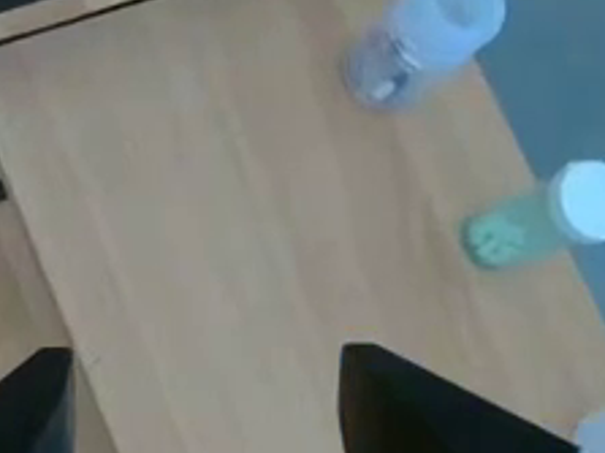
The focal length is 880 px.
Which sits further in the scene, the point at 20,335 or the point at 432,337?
the point at 20,335

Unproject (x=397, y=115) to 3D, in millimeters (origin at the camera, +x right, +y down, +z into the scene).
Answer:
(35, -43, 359)

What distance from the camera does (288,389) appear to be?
1.040ft

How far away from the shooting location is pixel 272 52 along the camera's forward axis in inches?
13.67

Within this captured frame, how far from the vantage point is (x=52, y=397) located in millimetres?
89

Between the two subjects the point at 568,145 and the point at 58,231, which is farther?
the point at 568,145

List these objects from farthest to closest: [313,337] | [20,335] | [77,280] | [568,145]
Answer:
1. [568,145]
2. [20,335]
3. [313,337]
4. [77,280]

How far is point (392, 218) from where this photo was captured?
1.141 feet

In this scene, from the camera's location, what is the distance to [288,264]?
32.9cm

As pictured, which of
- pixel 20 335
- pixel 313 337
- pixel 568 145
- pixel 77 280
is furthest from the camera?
pixel 568 145

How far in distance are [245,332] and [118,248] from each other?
0.054 metres

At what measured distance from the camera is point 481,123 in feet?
1.217

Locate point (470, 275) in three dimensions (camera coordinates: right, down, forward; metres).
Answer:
(0.061, 0.019, 0.353)

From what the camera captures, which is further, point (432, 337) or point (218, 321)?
point (432, 337)

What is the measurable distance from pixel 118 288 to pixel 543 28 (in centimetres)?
150.3

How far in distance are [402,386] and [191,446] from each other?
0.215 meters

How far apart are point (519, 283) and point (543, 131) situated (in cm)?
131.7

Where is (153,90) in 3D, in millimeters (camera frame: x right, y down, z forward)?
(-56, -51, 326)

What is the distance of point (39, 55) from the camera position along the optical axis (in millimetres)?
312

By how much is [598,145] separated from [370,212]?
4.600ft

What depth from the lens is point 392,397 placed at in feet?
0.314

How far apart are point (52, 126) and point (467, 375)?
17.8 centimetres

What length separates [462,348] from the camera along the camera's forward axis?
0.345 metres
